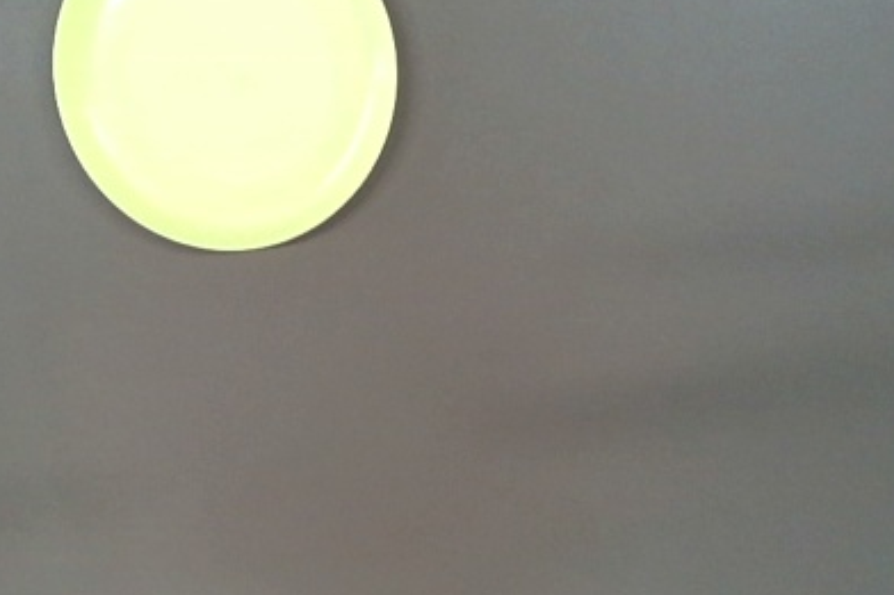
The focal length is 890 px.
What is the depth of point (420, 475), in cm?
56.0
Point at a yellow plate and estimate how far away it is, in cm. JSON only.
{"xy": [222, 37], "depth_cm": 47.7}
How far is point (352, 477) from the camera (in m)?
0.561
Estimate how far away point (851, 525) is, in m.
0.568
